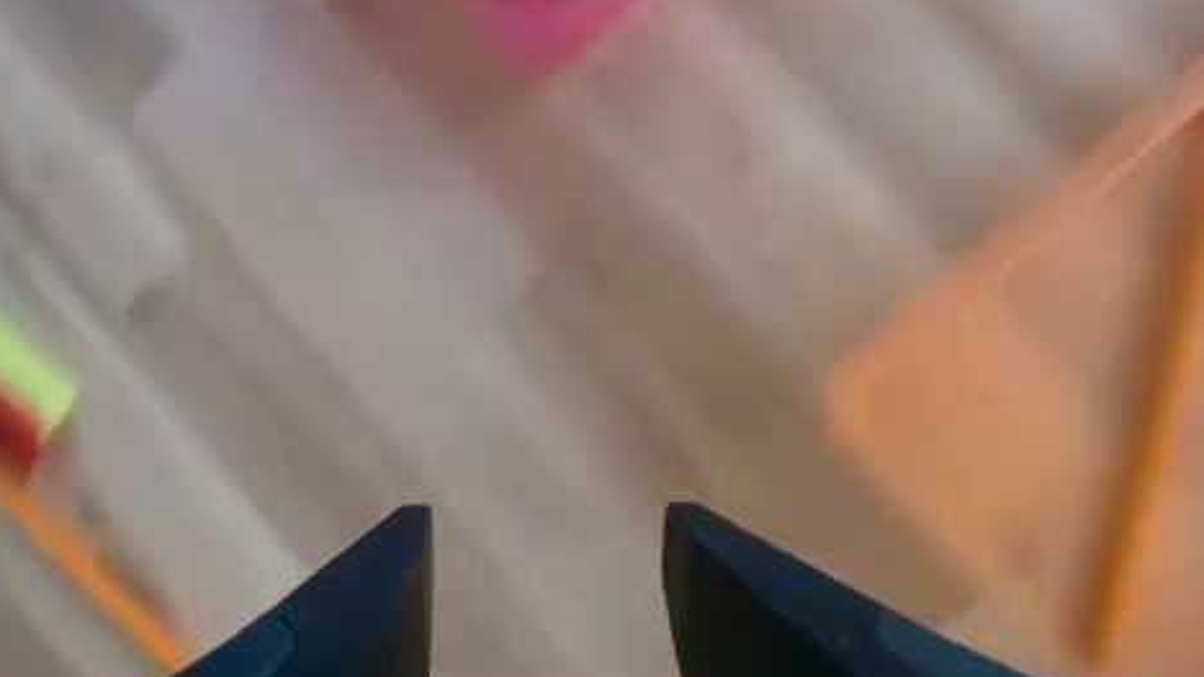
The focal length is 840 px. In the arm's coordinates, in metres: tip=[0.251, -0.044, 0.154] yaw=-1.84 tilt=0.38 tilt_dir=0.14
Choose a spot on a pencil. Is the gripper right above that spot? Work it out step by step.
Pencil: pixel (1153, 395)
Where the gripper would land: (593, 449)
Error right in the picture ≈ 0.171 m
Error up in the picture ≈ 0.018 m
Picture right, in the arm's axes = (cos(yaw), sin(yaw)) = (cos(-1.84), sin(-1.84)) = (-0.266, -0.964)
Picture up, in the arm's axes = (-sin(yaw), cos(yaw)) = (0.964, -0.266)
Move = error right × picture right + error up × picture up = 0.171 × (-0.266, -0.964) + 0.018 × (0.964, -0.266) = (-0.028, -0.170) m
New position = tip + move = (0.251, -0.044) + (-0.028, -0.170) = (0.223, -0.214) m
Length of the move = √((-0.028)² + (-0.170)²) = 0.172 m
Lined up (within 0.02 m)? 0.172 ≥ 0.02, so no
